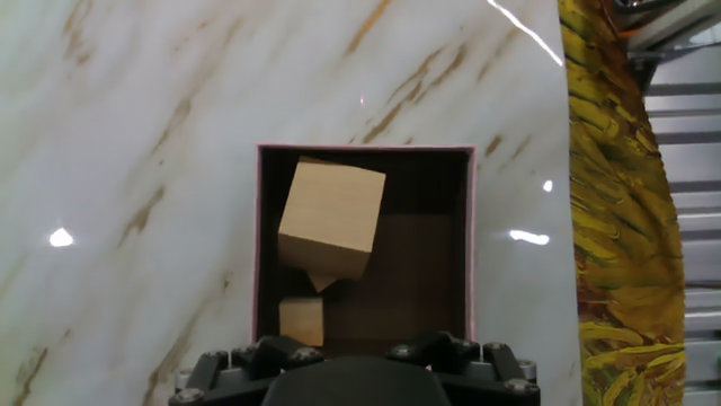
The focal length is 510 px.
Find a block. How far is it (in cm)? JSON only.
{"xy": [301, 310], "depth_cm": 36.2}
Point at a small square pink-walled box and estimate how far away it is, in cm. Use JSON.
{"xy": [409, 299], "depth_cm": 39.5}
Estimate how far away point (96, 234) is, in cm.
38.9
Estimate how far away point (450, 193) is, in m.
0.40
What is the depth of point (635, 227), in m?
0.40
